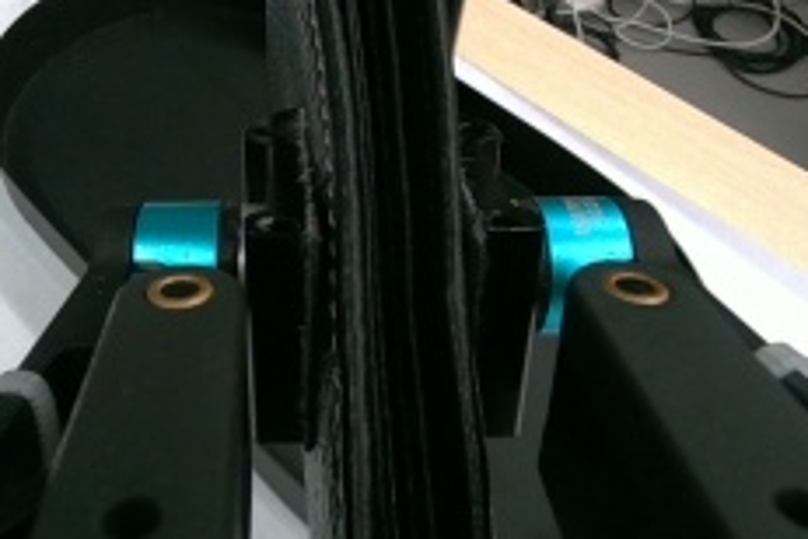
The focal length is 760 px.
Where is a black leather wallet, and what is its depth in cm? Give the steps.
Position in the image: (358, 26)
Endpoints: (310, 222), (457, 209)
Apparent span = sqrt((457 - 310)^2 + (222 - 209)^2) = 148 px
Real span: about 1.7 cm
Distance = focal length * real span / apparent span = 760 * 1.7 / 148 = 8.7 cm
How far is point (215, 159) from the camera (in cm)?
30.5
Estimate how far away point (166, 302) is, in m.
0.076
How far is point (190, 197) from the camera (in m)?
0.293
